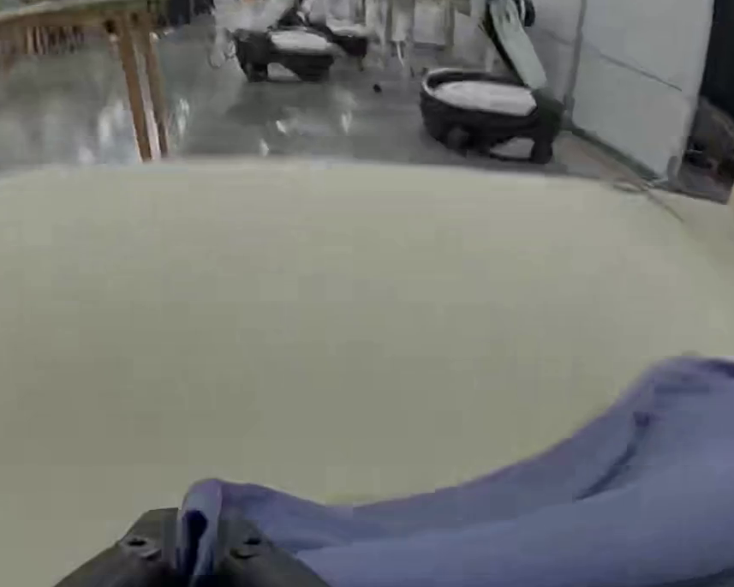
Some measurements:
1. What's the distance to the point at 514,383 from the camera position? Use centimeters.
42.8 cm
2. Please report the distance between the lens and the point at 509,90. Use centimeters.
226.7 cm
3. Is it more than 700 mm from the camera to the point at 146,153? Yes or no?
yes
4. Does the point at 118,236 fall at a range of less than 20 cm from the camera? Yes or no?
no
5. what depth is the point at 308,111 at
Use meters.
2.816 m
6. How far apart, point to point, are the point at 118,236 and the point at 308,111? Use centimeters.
249.4 cm
